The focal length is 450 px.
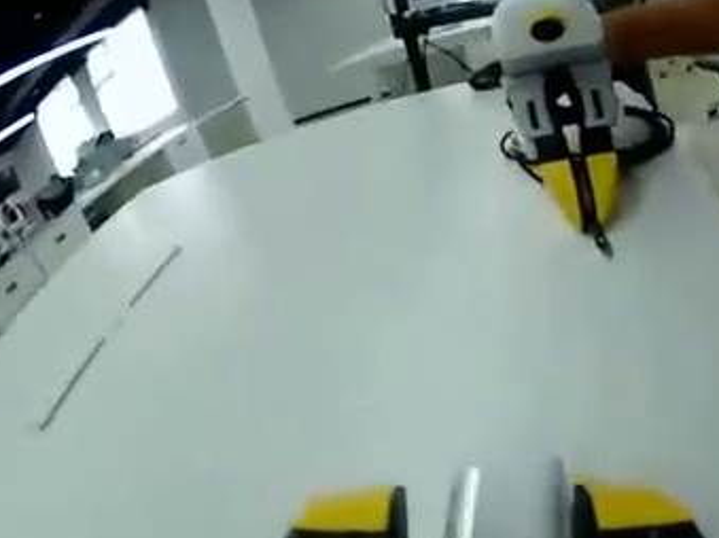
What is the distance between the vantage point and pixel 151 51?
4600mm

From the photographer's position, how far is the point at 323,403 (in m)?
0.23

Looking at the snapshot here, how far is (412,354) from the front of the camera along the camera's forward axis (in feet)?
0.77

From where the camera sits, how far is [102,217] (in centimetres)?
323.4

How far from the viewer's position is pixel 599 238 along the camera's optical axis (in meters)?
0.24

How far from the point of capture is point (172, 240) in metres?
0.61

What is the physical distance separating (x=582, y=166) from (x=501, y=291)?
0.352ft

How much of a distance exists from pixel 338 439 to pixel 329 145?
1.818ft

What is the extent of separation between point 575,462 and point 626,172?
25.3 cm

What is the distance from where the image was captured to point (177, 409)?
281 mm

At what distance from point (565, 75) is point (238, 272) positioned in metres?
0.33

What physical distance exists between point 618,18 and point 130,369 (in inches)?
21.35

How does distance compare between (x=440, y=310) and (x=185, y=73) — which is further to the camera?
(x=185, y=73)

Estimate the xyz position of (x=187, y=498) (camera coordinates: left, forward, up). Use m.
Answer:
(0.103, 0.211, -0.121)

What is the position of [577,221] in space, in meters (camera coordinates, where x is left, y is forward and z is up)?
(-0.138, 0.259, 0.032)

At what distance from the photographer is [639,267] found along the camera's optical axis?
21.2 cm

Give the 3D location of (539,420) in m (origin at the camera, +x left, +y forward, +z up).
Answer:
(-0.073, 0.168, -0.064)

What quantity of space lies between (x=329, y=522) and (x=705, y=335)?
0.593 feet

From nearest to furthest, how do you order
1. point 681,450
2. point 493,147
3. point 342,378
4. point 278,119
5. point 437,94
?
point 681,450 < point 342,378 < point 493,147 < point 437,94 < point 278,119

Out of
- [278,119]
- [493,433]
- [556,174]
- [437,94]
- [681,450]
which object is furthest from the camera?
[278,119]

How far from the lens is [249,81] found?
13.675 feet

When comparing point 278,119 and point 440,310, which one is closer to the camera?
point 440,310

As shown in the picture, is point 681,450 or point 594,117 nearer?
point 681,450
